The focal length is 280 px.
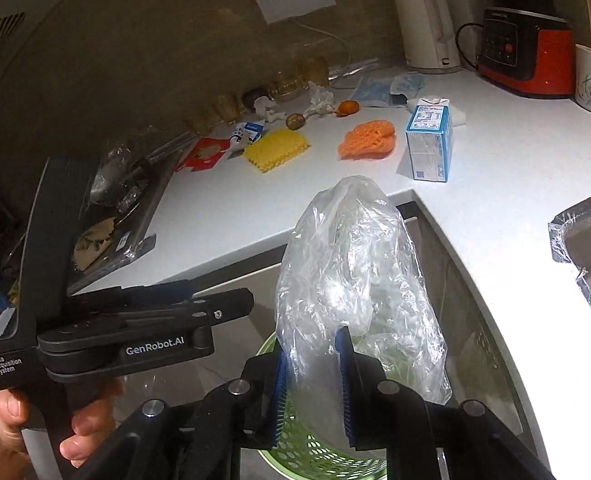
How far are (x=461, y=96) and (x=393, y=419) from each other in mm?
561

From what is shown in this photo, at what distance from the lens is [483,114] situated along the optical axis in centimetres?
35.3

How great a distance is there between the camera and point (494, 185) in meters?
0.25

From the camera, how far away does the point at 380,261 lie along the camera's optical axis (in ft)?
0.46

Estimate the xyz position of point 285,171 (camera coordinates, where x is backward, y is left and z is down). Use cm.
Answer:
(-40.8, 1.6, -10.2)

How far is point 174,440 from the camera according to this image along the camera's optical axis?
0.06 m

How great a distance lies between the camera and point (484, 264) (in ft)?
0.64

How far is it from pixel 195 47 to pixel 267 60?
0.20m

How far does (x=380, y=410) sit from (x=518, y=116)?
0.50 m

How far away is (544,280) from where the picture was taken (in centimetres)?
16.1

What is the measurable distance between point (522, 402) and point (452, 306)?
7.09 inches

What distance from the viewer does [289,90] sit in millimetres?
665

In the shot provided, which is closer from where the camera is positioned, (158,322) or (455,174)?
(158,322)

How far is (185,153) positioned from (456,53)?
736 millimetres

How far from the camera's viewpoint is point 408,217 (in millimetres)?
324

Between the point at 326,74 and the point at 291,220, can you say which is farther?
the point at 326,74

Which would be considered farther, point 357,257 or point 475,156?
point 475,156

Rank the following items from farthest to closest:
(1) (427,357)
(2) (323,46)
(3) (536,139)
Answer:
(2) (323,46) > (3) (536,139) > (1) (427,357)

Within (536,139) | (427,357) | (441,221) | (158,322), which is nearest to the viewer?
(158,322)

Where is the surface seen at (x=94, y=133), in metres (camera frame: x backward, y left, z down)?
(-0.688, 0.649, -0.357)

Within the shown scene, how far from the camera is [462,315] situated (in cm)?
26.2

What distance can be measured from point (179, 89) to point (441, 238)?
2.522 feet

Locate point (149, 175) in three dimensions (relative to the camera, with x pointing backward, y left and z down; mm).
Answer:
(-639, 375, -170)
